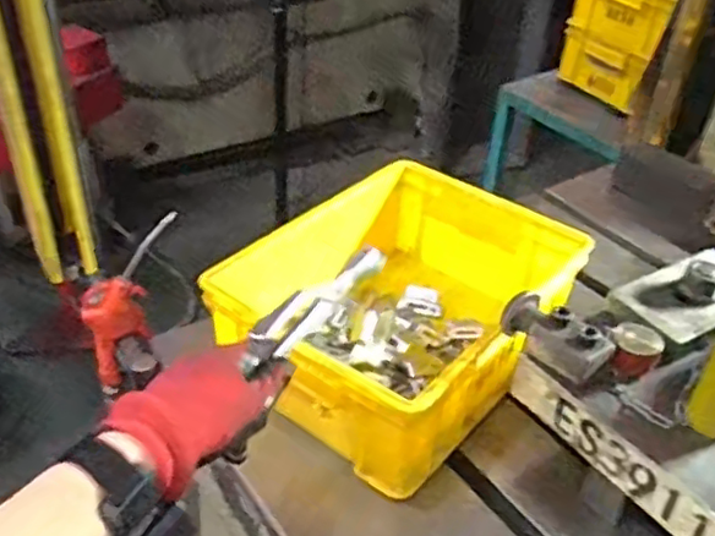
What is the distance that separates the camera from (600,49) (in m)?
1.59

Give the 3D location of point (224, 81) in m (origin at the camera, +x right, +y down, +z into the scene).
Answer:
(-0.502, -0.706, 2.803)

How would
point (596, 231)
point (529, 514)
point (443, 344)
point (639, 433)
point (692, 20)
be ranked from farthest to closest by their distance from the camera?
point (692, 20) → point (596, 231) → point (443, 344) → point (529, 514) → point (639, 433)

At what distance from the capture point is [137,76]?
2.75m

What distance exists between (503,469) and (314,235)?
31.8 centimetres

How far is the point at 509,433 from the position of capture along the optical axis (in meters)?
0.73

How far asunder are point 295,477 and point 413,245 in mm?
367

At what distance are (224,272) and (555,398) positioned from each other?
1.084 ft

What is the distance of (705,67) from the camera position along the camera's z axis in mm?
1227

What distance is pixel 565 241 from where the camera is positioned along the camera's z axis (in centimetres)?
81.2

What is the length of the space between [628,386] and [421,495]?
206 millimetres

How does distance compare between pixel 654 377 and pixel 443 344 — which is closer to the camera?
pixel 654 377

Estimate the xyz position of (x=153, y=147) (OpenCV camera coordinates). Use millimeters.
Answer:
(-785, -464, 2854)

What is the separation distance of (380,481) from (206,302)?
0.779ft

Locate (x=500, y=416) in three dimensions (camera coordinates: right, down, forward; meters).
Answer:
(0.144, 0.150, 0.743)

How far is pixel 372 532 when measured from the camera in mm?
640

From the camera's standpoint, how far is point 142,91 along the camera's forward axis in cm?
266.1

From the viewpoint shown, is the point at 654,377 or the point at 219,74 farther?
the point at 219,74

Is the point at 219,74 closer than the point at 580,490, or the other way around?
the point at 580,490

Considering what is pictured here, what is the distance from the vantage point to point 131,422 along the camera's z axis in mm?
440

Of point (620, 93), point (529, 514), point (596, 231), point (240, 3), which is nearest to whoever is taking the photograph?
point (529, 514)

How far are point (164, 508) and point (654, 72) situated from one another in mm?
1210

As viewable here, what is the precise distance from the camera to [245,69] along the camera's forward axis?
9.142 feet
